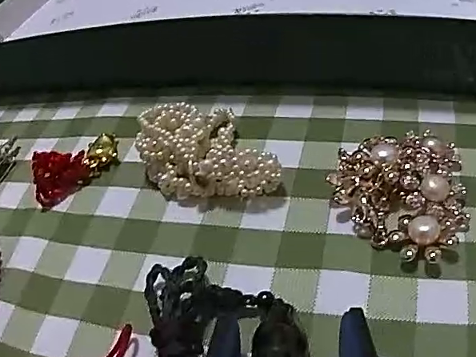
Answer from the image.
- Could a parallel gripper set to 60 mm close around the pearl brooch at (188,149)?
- yes
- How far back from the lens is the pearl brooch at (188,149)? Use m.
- 0.166 m
